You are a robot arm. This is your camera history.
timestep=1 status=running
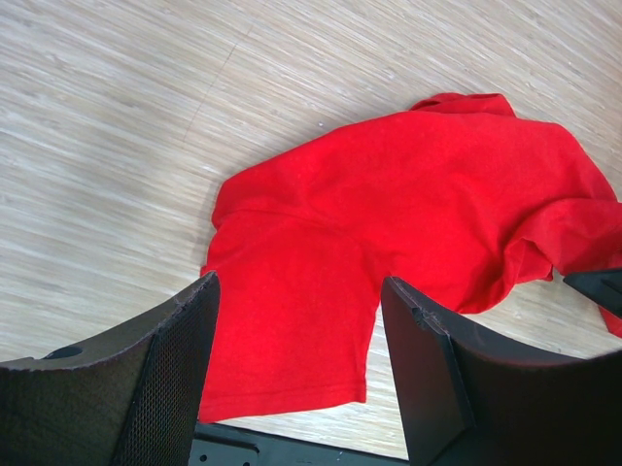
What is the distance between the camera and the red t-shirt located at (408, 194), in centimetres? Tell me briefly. 39.3 centimetres or so.
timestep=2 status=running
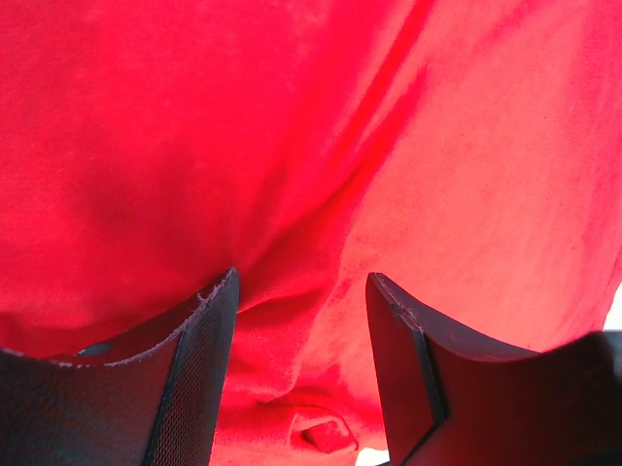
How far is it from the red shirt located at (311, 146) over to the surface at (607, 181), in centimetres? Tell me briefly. Close to 27.4 centimetres.
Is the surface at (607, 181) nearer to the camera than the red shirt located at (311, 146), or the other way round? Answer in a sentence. The red shirt located at (311, 146) is closest.
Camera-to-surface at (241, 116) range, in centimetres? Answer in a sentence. I'd estimate 12.5 centimetres.
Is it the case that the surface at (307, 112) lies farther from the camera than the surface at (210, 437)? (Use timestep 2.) yes
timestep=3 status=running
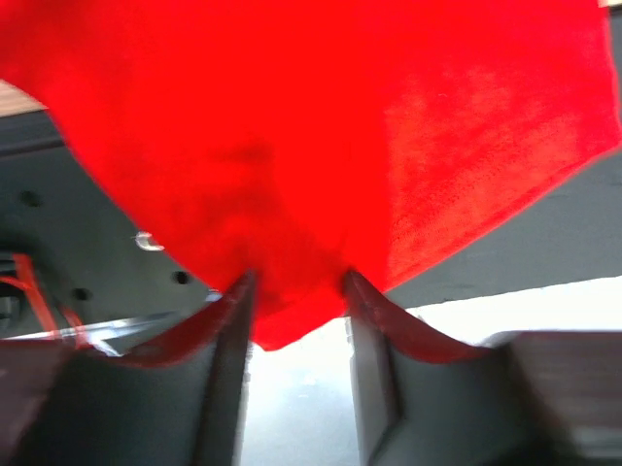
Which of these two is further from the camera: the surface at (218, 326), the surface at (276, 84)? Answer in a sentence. My answer is the surface at (276, 84).
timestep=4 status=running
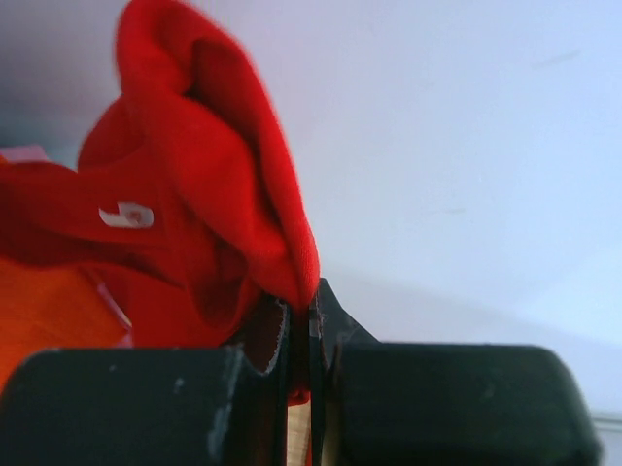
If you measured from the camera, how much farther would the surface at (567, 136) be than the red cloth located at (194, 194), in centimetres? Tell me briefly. By about 14.7 centimetres.
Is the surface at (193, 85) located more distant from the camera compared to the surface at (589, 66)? no
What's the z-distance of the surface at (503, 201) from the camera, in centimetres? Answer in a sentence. The depth is 32.8 centimetres.
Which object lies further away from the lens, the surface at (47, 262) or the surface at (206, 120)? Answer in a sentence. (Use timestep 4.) My answer is the surface at (47, 262).
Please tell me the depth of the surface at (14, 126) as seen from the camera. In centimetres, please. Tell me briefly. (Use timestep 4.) Approximately 34.6 centimetres.
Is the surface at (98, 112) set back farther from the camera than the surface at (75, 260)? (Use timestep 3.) no
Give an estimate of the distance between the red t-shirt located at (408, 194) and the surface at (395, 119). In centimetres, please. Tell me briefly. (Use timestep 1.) About 8.2 centimetres apart.
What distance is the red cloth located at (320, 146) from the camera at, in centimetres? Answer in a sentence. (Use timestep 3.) It's 12.7 centimetres away.
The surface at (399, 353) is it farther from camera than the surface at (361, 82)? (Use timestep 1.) no
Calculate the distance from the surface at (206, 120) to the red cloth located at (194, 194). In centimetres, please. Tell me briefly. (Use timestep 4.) Approximately 2.3 centimetres.
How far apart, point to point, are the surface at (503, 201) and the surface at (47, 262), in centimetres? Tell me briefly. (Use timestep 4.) Roughly 33.0 centimetres.
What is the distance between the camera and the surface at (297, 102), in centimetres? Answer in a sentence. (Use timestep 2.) The depth is 13.4 centimetres.
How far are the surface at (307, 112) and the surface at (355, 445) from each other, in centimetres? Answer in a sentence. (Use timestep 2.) My estimate is 15.3 centimetres.
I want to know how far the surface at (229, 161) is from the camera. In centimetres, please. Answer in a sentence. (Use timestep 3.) The camera is 12.8 centimetres from the surface at (229, 161).
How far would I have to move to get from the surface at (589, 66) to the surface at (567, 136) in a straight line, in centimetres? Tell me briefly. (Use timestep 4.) About 5.8 centimetres.
